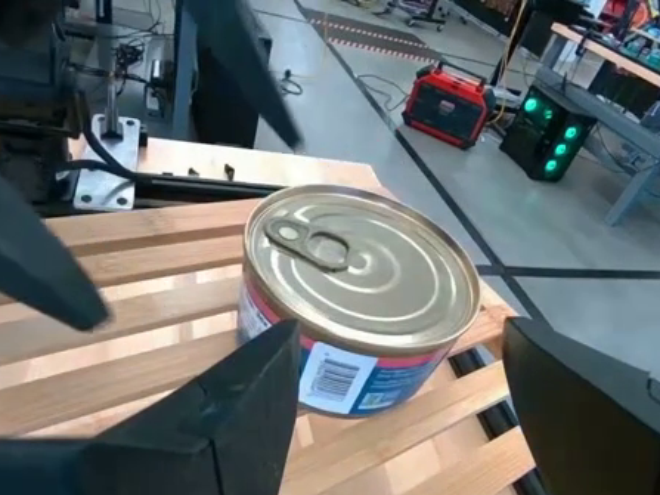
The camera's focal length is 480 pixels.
**distance from camera to the tin seen at <361, 302>? Give it in centimetres. Roughly is fine. Number only.**
15

